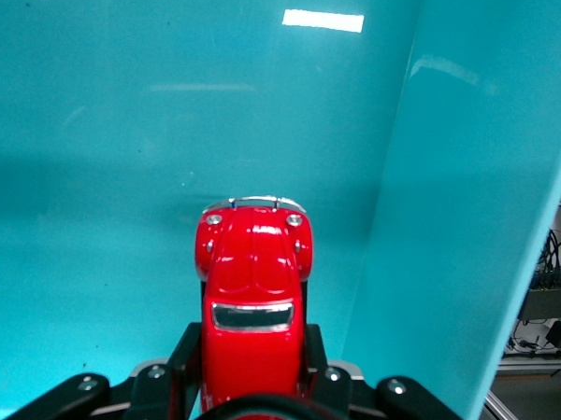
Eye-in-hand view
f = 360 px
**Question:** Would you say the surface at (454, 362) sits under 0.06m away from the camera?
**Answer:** no

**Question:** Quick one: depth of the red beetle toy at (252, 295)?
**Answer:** Looks like 0.131m.

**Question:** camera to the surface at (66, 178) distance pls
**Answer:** That's 0.183m.

